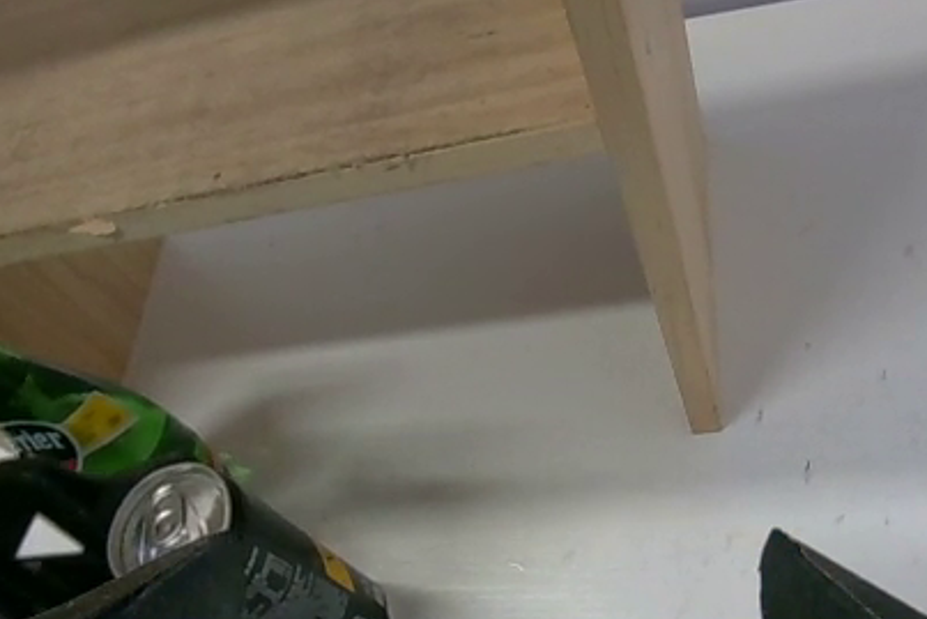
Q: how much distance between gripper fingers and the Perrier bottle
Report lengths in cm. No need to be exact. Reply in plain English.
A: Close to 27 cm.
Q: Estimate the left/right move needed to align the gripper with the dark can at (313, 613). Report lengths in cm. No need to be exact. Reply in plain English.
A: Roughly 9 cm to the left for the dark can at (313, 613).
Q: How far to go forward till I'm level with the dark can at (313, 613)? Report lengths in cm. No need to be exact. Reply in plain English.
A: I'd say 11 cm.
